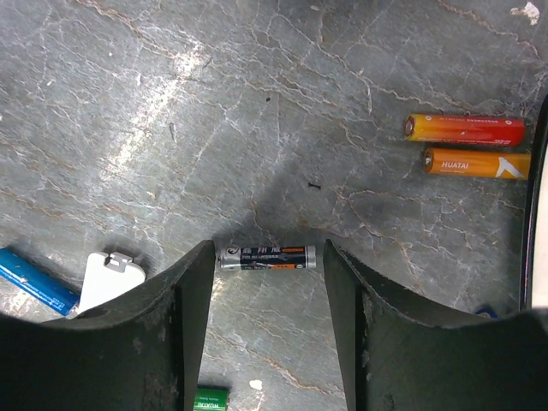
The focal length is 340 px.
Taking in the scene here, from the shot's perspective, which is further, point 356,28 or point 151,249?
point 151,249

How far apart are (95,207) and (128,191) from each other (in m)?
0.018

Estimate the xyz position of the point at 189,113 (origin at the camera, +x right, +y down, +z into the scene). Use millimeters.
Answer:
(-34, -38, 138)

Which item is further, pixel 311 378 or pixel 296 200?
pixel 311 378

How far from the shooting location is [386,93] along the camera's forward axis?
0.133 meters

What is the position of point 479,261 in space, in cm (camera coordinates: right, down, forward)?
(9.5, 2.5, 15.2)

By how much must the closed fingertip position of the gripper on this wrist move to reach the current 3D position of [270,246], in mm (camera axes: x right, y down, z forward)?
(1, 0, 4)

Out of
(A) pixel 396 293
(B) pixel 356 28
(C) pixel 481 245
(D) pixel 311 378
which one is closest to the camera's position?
(A) pixel 396 293

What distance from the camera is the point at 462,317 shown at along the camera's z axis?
0.219 ft

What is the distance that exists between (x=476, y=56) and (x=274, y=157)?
0.088 meters

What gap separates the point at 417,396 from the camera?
61 mm

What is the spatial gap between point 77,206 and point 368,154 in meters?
0.131

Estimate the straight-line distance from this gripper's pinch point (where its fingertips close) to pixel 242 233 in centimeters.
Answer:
1.3

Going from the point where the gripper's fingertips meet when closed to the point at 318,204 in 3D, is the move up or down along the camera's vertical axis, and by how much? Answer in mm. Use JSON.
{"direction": "up", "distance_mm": 19}

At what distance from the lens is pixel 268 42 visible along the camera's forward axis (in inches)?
5.11

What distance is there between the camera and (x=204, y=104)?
0.137 meters

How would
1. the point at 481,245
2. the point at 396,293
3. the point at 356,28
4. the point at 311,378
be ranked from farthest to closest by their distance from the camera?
the point at 311,378, the point at 481,245, the point at 356,28, the point at 396,293

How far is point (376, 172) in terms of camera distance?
0.467 feet

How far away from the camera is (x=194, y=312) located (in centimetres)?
10.7

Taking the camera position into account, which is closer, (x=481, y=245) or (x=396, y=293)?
(x=396, y=293)

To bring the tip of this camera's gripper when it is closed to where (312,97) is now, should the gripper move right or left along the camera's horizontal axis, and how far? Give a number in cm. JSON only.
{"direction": "right", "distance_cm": 1.8}

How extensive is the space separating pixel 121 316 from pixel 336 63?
0.115 meters

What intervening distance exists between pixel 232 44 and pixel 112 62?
0.049m

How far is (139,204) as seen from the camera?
0.150 meters

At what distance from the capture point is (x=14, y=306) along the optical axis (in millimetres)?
167

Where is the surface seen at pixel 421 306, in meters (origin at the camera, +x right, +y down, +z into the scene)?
(0.034, 0.023, 0.076)

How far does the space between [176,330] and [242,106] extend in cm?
8.9
